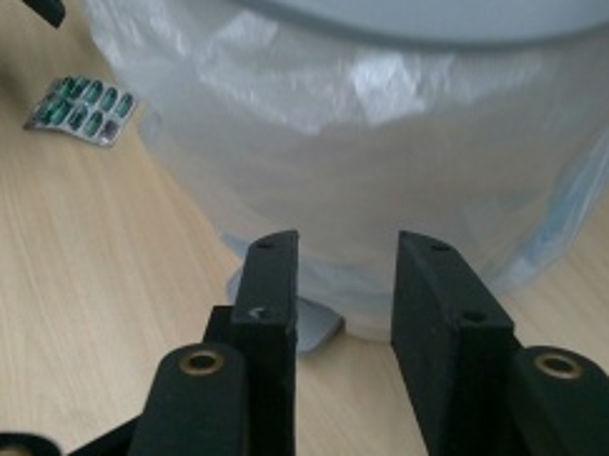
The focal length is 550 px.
Find the distance between the point at (x=535, y=434) and the camera. (Unit: cm) 6.4 cm
What depth would a depth sensor at the camera report for the point at (x=535, y=311) in cm? 33.8 cm
is the point at (x=349, y=53) further away than 16 cm from cam
(yes/no) no
Answer this for the image: the point at (x=8, y=31) closer to the camera than the point at (x=244, y=73)? (yes/no) no
Compute the depth of the point at (x=261, y=21) in camera coordinates. (Unit: cm) 12.6 cm
What's the distance from my viewpoint to the point at (x=159, y=427) in cm? 5.8 cm
The point at (x=8, y=31) from the point at (x=244, y=73), distance in cm? 45.9 cm
What distance is there between the point at (x=349, y=53) and the point at (x=535, y=311) in cm? 26.8 cm
